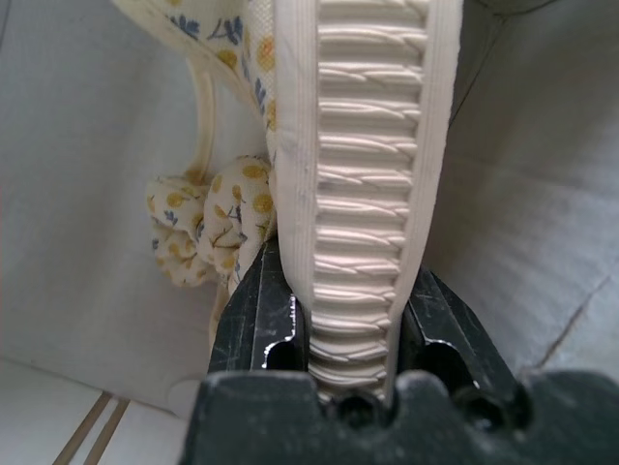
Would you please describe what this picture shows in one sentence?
A dark gripper holds a cream-coloured item with a ribbed surface and floral fabric over a pale box-like interior.
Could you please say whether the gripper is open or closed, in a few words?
Closed around an item
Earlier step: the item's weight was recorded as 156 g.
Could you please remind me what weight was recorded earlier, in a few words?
156 g
What's the depth to the surface at (x=424, y=185)? Roughly is fine.
6 centimetres
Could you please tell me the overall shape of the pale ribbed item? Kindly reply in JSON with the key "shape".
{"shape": "long and narrow"}
